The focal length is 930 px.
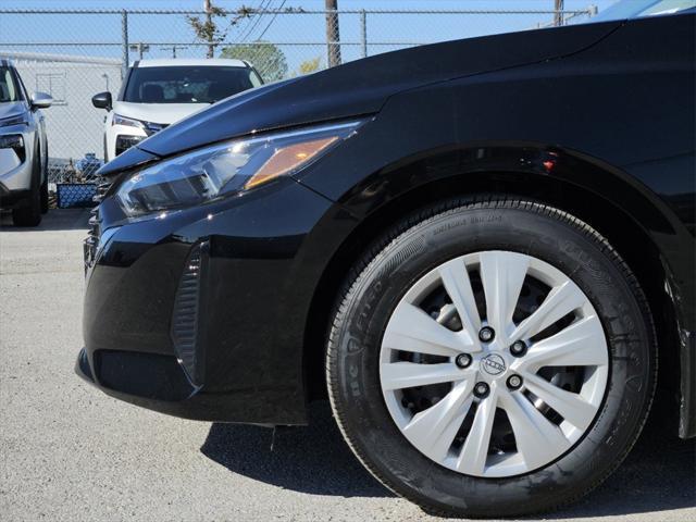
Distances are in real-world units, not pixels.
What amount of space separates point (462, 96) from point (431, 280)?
0.49 metres

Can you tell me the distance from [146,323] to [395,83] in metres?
0.94

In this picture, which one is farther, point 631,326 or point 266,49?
point 266,49

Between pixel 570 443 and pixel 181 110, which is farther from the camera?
pixel 181 110

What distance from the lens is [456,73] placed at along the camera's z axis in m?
2.49

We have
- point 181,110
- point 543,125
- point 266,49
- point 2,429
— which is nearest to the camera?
point 543,125

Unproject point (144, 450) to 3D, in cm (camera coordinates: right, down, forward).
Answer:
(-68, 64, 313)

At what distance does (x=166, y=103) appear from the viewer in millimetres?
9922

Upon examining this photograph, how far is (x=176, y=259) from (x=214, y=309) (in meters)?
0.17

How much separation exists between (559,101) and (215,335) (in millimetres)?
1089

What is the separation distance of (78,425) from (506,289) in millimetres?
1777

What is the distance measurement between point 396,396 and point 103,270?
0.90 meters

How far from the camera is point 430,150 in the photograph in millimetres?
2406

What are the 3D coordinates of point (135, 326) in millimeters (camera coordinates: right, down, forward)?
(-586, 181, 2574)

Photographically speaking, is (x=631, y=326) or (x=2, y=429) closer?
(x=631, y=326)

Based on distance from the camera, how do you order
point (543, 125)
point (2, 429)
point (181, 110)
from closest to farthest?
1. point (543, 125)
2. point (2, 429)
3. point (181, 110)

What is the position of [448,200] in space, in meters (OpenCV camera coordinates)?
(0.27, -0.16, 2.51)

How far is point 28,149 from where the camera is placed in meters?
9.32

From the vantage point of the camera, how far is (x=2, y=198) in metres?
9.16

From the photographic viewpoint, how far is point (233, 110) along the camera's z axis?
2.63 m

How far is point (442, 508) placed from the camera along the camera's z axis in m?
2.50

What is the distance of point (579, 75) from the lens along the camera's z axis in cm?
248

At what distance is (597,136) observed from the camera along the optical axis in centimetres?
241
